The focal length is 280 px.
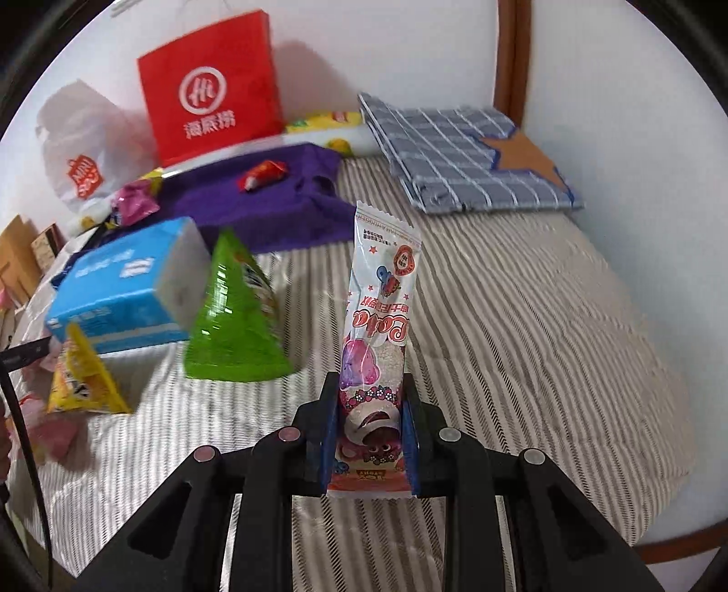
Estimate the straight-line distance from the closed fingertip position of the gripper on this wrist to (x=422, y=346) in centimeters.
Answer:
4.9

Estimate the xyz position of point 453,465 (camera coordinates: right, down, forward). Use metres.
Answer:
(0.023, 0.042, 0.065)

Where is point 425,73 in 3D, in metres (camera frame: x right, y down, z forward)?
(0.111, -0.477, 0.406)

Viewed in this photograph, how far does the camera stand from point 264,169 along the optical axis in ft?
0.96

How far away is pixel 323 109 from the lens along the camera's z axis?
446 millimetres

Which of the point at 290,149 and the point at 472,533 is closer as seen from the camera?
the point at 472,533

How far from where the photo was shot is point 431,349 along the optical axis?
164 mm

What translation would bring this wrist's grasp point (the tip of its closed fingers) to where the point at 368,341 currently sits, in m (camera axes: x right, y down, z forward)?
(-0.001, -0.025, -0.021)

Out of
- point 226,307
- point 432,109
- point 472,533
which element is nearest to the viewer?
point 472,533

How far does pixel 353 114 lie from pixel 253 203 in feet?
0.96

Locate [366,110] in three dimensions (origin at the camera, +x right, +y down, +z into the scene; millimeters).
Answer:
(-5, -283, 326)

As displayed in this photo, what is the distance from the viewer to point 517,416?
0.13 m

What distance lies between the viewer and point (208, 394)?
143 millimetres

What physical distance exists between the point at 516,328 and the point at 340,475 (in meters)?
0.14

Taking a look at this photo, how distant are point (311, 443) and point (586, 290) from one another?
256 mm

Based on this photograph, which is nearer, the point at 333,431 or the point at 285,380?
the point at 333,431

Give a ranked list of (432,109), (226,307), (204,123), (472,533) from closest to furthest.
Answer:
(472,533), (226,307), (204,123), (432,109)

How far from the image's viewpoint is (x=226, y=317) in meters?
0.14

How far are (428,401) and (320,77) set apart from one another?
0.57 m

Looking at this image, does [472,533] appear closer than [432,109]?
Yes

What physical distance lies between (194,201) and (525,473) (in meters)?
0.41

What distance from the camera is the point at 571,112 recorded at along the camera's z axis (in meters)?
0.29

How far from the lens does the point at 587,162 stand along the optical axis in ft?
1.01

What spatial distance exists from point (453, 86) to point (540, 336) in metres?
0.56

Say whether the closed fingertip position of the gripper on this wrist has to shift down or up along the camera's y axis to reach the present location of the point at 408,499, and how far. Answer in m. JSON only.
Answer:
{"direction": "down", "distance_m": 0.054}

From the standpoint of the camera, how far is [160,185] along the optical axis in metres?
0.29

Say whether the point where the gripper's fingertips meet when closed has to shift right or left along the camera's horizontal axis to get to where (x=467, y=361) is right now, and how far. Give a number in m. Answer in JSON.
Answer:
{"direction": "right", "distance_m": 0.057}
